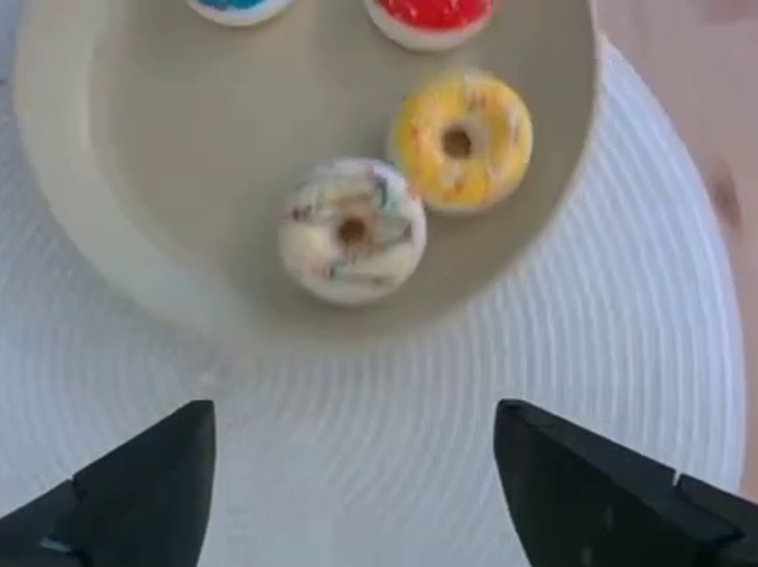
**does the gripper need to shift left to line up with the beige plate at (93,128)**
yes

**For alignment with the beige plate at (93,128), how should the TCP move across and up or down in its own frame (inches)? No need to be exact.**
4in left / 2in up.

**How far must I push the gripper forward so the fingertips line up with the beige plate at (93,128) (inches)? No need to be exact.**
5in forward.

